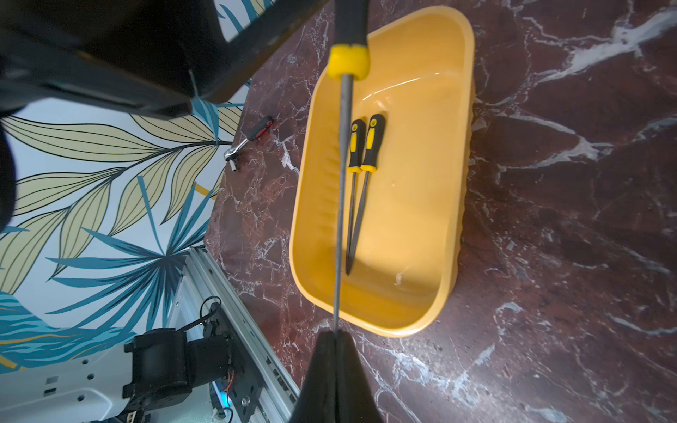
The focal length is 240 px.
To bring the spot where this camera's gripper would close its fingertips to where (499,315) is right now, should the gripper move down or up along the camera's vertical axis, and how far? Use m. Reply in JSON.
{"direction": "down", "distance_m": 0.027}

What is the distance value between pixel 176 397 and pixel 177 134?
0.468 metres

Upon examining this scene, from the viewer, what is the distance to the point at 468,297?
0.200 metres

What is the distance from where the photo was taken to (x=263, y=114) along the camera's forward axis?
1.565ft

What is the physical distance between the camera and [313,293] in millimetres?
236

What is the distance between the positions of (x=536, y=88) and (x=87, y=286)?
0.802 meters

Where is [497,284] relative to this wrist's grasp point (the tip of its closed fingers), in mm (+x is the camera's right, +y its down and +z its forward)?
(130, 6, 93)

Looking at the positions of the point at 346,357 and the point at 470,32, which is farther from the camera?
the point at 470,32

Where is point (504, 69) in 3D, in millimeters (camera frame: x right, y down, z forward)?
(150, -113, 207)

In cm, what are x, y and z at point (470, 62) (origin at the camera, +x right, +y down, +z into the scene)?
(9.4, -9.3, 16.3)

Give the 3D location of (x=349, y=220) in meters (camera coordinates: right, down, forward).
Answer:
(0.020, 0.013, 0.285)

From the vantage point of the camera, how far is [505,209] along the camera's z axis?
0.632ft

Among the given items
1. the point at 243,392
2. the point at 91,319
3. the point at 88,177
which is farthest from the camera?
the point at 91,319

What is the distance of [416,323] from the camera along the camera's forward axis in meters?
0.160

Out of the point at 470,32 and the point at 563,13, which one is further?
the point at 563,13

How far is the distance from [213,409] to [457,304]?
0.471m

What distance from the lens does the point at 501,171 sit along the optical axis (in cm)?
19.8

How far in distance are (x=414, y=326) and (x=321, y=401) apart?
0.390 feet

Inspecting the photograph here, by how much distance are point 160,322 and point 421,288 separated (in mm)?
725

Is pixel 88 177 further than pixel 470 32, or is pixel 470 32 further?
pixel 88 177

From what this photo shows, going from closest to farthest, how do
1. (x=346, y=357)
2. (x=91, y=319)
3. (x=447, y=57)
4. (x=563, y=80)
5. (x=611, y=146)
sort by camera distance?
(x=346, y=357) → (x=611, y=146) → (x=563, y=80) → (x=447, y=57) → (x=91, y=319)

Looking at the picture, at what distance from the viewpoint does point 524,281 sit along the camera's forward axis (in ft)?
0.584

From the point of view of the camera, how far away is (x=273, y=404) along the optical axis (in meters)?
0.338

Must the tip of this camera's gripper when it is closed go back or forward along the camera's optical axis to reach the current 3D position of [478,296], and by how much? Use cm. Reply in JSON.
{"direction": "forward", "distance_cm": 10.1}

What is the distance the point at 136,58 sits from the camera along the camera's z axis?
0.066m

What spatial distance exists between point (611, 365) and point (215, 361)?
446 millimetres

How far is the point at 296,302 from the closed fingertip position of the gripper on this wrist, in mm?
256
